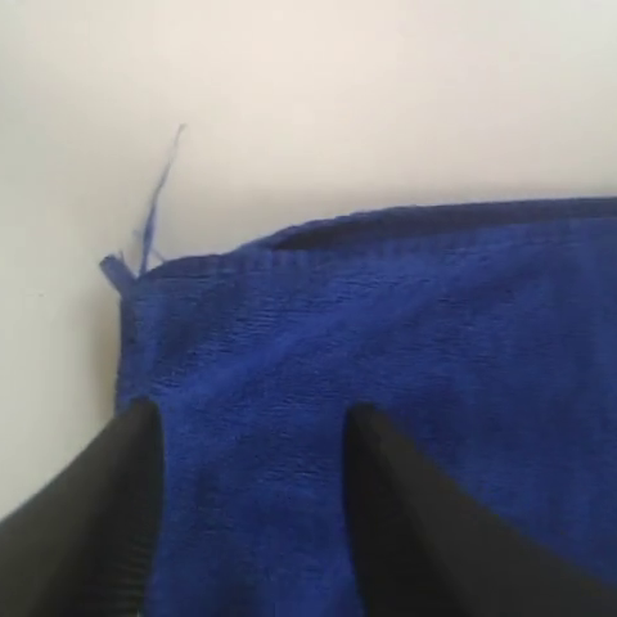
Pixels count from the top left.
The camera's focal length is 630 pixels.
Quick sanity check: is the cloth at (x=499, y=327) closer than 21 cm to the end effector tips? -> yes
